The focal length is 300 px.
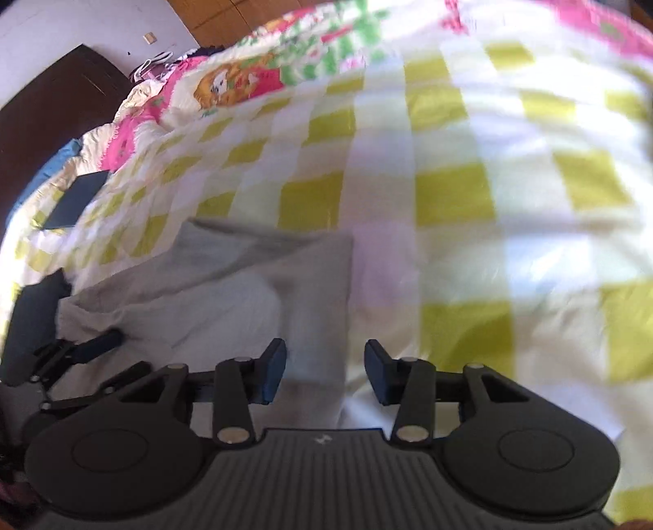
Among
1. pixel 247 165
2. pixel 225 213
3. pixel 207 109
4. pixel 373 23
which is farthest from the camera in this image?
pixel 207 109

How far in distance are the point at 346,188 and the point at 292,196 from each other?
0.049 meters

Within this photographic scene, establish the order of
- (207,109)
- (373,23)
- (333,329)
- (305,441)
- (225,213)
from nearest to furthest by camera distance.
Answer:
(305,441) < (333,329) < (225,213) < (373,23) < (207,109)

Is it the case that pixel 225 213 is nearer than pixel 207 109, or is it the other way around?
pixel 225 213

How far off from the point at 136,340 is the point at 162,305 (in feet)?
0.162

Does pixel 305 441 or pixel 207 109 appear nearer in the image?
pixel 305 441

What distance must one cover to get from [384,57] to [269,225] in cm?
32.9

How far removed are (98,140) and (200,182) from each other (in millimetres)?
823

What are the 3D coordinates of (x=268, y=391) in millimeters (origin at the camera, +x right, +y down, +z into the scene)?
(-17, 38, 91)

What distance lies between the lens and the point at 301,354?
17.6 cm

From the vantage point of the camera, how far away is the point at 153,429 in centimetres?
5.3

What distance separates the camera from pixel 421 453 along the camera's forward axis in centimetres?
5.0

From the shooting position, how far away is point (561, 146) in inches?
6.46

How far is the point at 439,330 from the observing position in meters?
0.160

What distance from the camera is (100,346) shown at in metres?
0.228

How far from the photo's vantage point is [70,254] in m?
0.483

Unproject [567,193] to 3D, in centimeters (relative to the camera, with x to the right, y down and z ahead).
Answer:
(16.3, -5.3, 14.8)

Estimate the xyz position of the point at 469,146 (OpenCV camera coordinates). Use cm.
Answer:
(11.6, -10.1, 20.5)

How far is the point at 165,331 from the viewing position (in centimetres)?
22.7

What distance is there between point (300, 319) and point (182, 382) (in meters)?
0.115

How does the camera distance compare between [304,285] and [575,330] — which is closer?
[575,330]

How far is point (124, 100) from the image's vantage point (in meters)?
1.065

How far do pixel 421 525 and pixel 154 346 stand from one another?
253 millimetres
